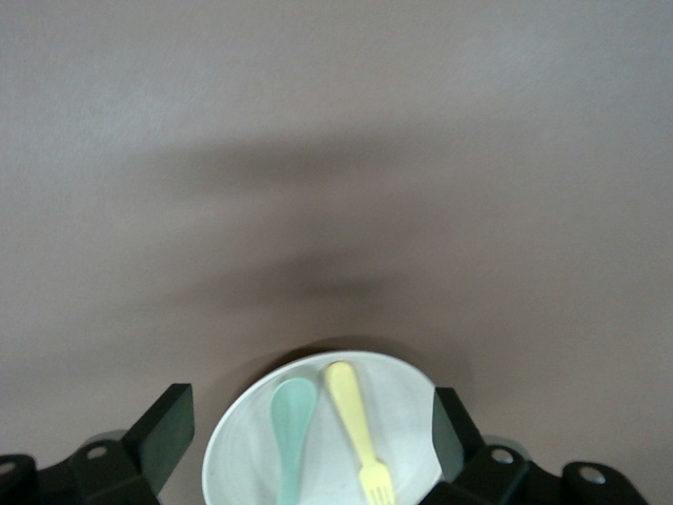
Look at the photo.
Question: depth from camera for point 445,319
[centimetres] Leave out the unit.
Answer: 33.6

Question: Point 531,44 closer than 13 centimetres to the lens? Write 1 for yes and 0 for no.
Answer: 0

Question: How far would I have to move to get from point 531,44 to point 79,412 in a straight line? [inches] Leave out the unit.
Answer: 16.5

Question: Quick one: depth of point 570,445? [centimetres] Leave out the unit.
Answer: 40.9

